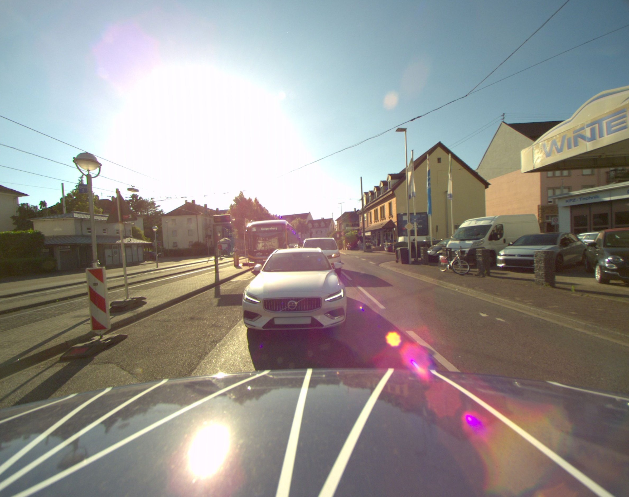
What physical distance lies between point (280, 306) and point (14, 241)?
29119 mm

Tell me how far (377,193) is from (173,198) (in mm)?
29681

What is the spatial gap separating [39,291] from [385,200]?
109 ft

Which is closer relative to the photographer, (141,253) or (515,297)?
(515,297)

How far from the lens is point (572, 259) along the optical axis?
9541 millimetres

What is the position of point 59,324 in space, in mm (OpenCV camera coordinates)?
(-5873, 1746, 5408)

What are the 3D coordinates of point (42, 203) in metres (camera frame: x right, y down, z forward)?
(-35.70, -5.86, 30.78)

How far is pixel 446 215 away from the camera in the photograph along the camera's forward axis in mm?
29902

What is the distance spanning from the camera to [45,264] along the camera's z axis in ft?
65.8

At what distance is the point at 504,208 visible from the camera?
3565cm

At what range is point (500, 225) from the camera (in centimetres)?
1165

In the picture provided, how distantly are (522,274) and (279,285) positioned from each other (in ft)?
34.0

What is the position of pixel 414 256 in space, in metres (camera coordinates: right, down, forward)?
(7.12, 0.60, 17.32)

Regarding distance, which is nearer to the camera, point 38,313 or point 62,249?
point 38,313

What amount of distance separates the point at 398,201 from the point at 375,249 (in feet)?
25.8

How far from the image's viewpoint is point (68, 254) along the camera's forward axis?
78.9 ft

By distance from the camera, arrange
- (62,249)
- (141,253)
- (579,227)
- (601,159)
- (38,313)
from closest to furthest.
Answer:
1. (38,313)
2. (601,159)
3. (579,227)
4. (62,249)
5. (141,253)

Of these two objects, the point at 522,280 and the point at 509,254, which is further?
the point at 509,254

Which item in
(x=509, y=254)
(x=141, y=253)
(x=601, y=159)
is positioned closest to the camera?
(x=601, y=159)

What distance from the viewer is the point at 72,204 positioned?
45.3m

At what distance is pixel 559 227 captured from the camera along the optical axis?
18.0 meters

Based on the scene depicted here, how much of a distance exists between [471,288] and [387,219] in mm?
26319

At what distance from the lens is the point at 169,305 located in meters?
6.72
